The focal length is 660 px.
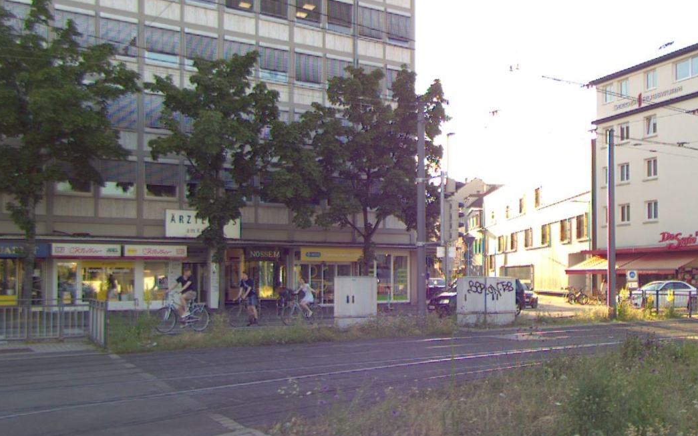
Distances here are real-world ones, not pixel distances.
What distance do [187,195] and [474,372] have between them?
803 inches

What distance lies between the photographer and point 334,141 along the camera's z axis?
29.4 metres

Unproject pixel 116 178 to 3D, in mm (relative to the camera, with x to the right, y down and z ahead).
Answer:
(-12667, -1997, 38785)

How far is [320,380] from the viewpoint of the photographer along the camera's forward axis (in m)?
9.72

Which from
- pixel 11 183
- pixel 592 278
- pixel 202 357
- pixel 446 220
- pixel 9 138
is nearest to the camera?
pixel 202 357

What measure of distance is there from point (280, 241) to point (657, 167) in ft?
85.8

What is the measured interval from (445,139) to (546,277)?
2987 cm

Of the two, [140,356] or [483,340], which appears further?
[483,340]

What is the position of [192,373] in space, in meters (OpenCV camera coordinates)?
(-2.40, 2.33, 10.51)

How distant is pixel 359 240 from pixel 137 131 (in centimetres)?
1160

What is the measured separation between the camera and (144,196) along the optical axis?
106ft

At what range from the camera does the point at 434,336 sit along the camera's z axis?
631 inches

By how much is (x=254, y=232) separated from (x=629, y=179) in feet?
87.3

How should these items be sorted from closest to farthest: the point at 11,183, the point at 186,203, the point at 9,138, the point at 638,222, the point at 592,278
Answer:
the point at 11,183 < the point at 186,203 < the point at 9,138 < the point at 638,222 < the point at 592,278

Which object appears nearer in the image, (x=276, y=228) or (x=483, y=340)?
(x=483, y=340)

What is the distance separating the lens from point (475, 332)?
1688cm

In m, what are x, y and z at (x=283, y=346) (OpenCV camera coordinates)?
(-1.35, 2.64, 14.16)

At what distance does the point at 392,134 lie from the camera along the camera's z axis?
1334 inches

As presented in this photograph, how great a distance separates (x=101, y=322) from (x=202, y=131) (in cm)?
1297

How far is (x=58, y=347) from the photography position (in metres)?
14.1

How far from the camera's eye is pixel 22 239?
28880 mm

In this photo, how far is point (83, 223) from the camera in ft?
103

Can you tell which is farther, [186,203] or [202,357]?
[186,203]
